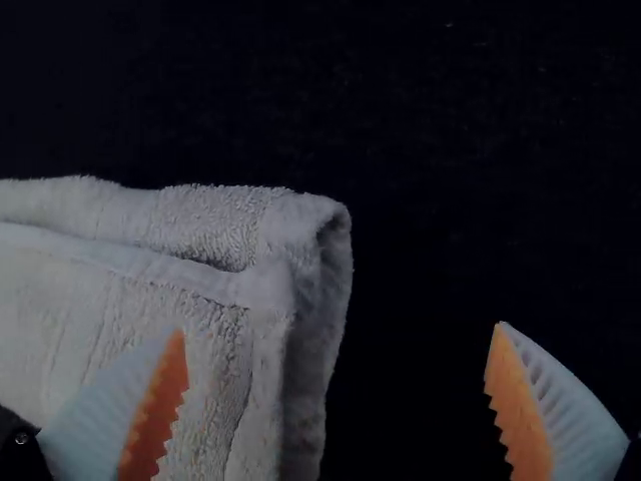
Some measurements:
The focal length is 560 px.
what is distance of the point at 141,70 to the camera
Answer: Depth: 0.200 meters.
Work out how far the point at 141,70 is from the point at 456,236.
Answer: Roughly 0.139 meters in a straight line.
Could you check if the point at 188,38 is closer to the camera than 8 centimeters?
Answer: no
